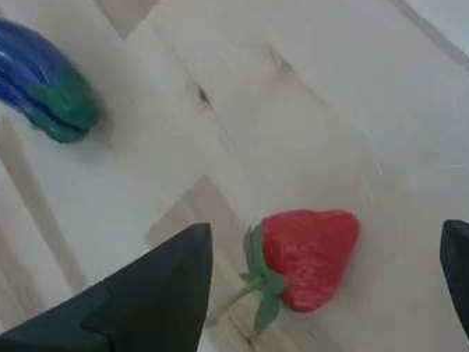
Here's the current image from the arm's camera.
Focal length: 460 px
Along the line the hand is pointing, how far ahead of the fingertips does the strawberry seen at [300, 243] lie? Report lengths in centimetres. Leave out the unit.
1.9
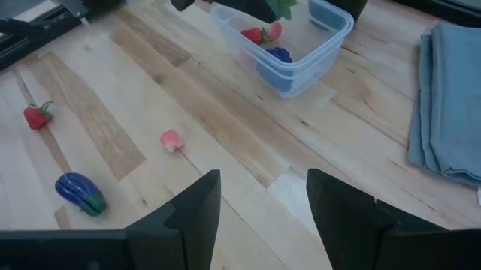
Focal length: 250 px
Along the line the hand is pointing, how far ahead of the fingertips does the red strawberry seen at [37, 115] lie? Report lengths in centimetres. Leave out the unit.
26.9
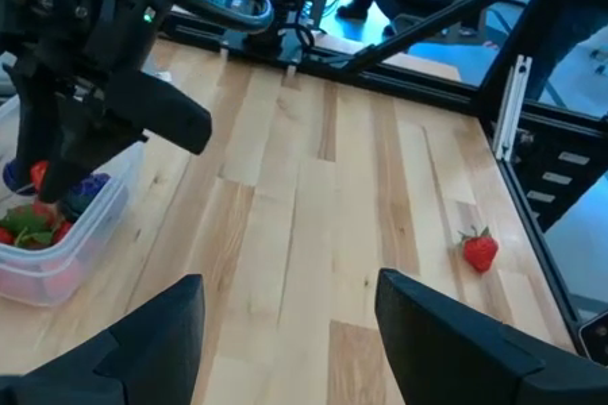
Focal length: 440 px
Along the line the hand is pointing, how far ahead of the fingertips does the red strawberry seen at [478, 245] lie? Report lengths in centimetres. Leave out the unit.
30.7
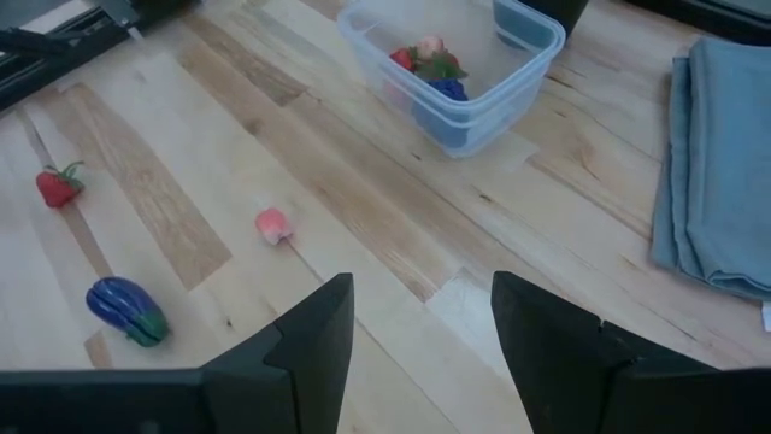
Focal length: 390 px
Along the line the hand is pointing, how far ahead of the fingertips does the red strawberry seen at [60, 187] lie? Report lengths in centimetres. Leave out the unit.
27.0
